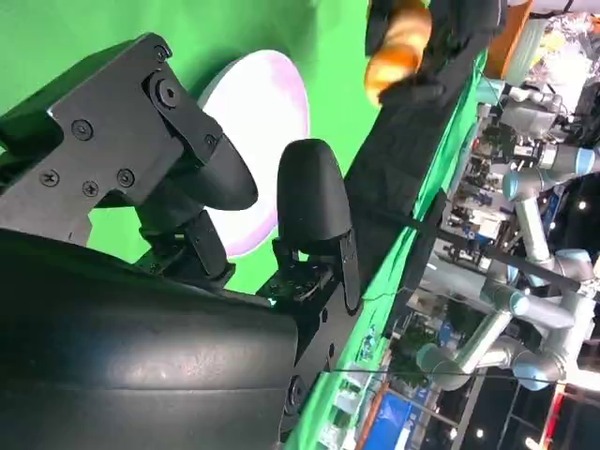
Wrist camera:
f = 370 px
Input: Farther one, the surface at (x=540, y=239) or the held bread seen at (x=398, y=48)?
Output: the surface at (x=540, y=239)
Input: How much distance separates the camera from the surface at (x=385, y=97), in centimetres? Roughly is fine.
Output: 29 cm
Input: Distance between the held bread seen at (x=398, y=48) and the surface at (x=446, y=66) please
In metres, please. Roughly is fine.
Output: 0.04 m
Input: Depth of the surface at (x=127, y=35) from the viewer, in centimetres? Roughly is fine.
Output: 21 cm
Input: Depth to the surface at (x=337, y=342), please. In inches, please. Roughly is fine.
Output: 4 in
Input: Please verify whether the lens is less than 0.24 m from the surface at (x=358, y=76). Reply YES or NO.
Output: NO
